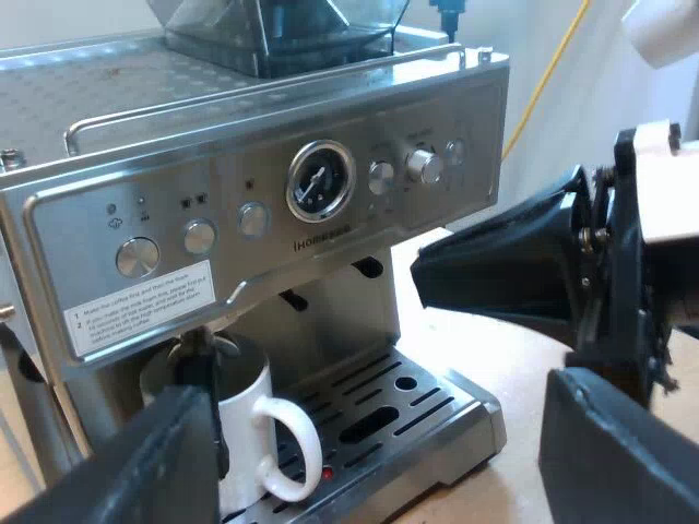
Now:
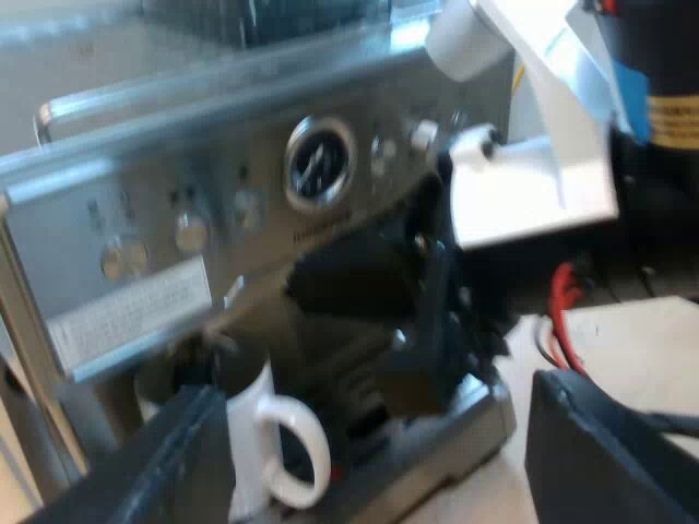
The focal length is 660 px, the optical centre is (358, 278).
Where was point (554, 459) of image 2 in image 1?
on the gripper
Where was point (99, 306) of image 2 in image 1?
[113, 299]
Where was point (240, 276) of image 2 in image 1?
[243, 280]
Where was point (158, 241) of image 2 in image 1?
[169, 243]
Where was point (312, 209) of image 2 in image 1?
[313, 221]
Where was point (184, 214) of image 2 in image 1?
[193, 220]
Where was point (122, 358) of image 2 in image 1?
[131, 348]
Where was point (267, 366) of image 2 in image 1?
[266, 368]
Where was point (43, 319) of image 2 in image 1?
[60, 307]
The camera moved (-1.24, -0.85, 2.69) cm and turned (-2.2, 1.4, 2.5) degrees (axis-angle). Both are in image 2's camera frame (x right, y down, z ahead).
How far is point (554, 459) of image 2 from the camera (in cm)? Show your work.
Same point in image 1: it moves with the camera, so can't triangulate
Estimated depth ≈ 10.7 cm
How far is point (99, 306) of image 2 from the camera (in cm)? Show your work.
Same point in image 1: (113, 299)
Lens distortion: small
Corrected for the turn = (113, 299) rotated by (2.2, -1.4, -2.5) degrees = (95, 285)
Disparity in y = 285 - 306 = -21 px
Pixels from centre = 285 - 278 = 7 px
Depth = (focal length * move down - pixels from centre * move ahead) / disparity = (660 * (-0.85) - 7 * 2.69) / (-21) = (-561 - 18.83) / (-21) = -579.83 / (-21) = 27.6 cm
